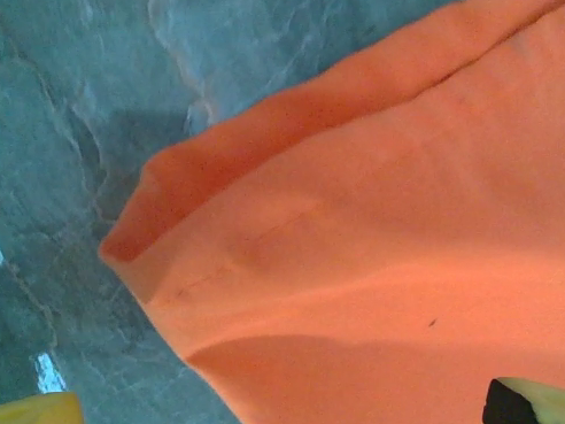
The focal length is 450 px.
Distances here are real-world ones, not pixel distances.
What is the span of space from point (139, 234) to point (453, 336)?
0.116 m

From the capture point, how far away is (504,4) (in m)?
0.155

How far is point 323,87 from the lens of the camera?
139mm

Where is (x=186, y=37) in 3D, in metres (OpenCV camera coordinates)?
(-0.027, -0.049, 0.129)

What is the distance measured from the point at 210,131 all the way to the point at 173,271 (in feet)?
0.139

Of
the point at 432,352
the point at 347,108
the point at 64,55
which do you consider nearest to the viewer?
the point at 64,55

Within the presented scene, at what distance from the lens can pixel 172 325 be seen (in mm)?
124

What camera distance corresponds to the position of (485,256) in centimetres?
15.6

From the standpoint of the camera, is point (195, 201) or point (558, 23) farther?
point (558, 23)

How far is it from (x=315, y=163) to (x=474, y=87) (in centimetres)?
6.6

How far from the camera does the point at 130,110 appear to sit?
12.7 centimetres

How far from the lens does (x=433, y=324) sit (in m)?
0.160

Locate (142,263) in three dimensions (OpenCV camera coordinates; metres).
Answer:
(-0.037, 0.014, 0.119)

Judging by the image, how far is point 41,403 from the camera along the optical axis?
8.1cm

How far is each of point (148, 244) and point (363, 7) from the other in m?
0.097

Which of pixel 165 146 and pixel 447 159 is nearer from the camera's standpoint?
pixel 165 146

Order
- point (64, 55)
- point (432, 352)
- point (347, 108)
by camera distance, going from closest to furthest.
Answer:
point (64, 55)
point (347, 108)
point (432, 352)

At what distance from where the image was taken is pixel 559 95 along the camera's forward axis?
0.167m

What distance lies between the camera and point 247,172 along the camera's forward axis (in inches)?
5.21

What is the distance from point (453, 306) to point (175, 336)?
0.098 m

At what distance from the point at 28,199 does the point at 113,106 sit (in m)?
0.034

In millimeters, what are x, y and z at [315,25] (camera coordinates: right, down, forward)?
(10, -56, 139)
